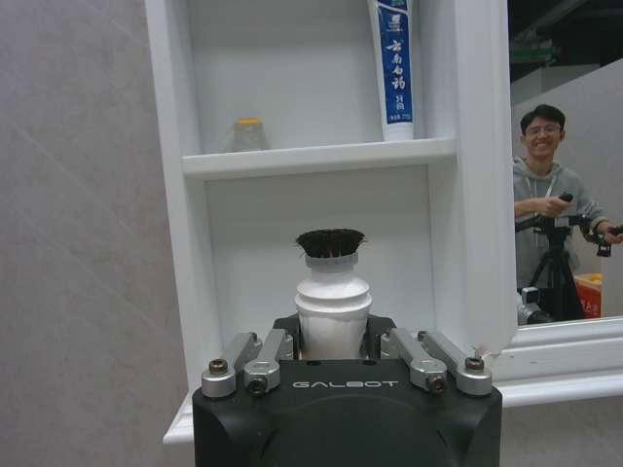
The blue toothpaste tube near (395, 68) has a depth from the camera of 36cm.
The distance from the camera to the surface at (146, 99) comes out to 40cm.
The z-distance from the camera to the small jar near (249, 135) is 37cm.
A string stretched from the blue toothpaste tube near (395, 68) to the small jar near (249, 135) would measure 15cm.
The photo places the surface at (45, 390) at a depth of 43cm.
